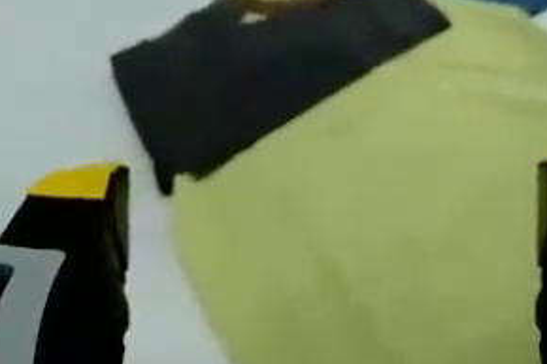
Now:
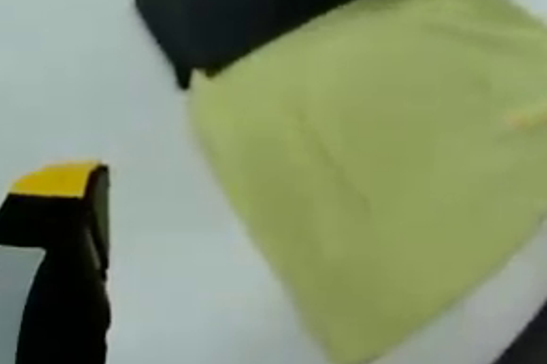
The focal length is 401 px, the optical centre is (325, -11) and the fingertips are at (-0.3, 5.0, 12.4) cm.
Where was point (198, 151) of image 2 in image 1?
[181, 274]
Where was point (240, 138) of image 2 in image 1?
[233, 266]
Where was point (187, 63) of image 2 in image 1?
[170, 159]
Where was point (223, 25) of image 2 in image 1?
[217, 105]
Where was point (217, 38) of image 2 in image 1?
[209, 123]
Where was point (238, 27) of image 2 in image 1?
[235, 107]
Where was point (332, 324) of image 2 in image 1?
out of view
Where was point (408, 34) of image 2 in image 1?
[452, 110]
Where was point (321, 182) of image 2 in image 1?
[331, 309]
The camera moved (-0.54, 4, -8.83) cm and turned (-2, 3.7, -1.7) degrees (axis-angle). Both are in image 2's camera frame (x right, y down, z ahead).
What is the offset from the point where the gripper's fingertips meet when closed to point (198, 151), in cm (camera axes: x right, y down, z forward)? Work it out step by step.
In image 1: (181, 274)
Lens distortion: too large to triangulate
Estimated depth ≈ 26.0 cm
Right of the camera ≈ -9.0 cm
Down from the camera ≈ 11.6 cm
From the fingertips = (right, down, depth) - fingertips = (-9.0, 11.6, 26.0) - (-0.3, 5.0, 12.4) = (-8.7, 6.6, 13.6) cm
Would closing now pinch that exact spot? no
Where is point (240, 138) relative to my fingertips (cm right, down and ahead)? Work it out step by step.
In image 1: (233, 266)
Lens distortion: too large to triangulate
Estimated depth ≈ 27.1 cm
Right of the camera ≈ -6.1 cm
Down from the camera ≈ 10.8 cm
From the fingertips = (right, down, depth) - fingertips = (-6.1, 10.8, 27.1) - (-0.3, 5.0, 12.4) = (-5.8, 5.8, 14.7) cm
Would closing now pinch that exact spot? no
